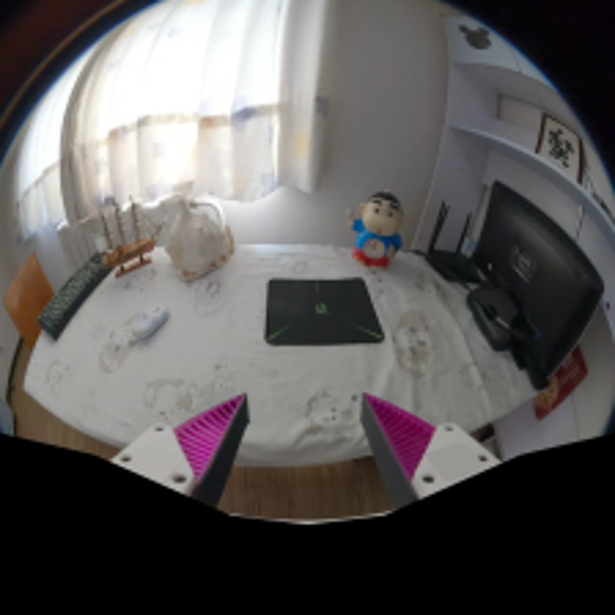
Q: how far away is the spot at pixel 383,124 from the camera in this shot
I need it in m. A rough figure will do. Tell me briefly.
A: The spot at pixel 383,124 appears at a camera distance of 0.65 m.
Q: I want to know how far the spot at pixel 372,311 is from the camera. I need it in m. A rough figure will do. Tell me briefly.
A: The spot at pixel 372,311 is at a depth of 0.56 m.
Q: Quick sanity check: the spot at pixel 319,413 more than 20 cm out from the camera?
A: yes
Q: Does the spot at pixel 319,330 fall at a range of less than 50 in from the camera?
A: yes
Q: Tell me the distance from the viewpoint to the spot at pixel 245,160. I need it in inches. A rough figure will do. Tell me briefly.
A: The distance between the lens and the spot at pixel 245,160 is 24 in.
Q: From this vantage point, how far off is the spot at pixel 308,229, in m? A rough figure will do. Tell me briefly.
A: The range from the camera to the spot at pixel 308,229 is 0.96 m.
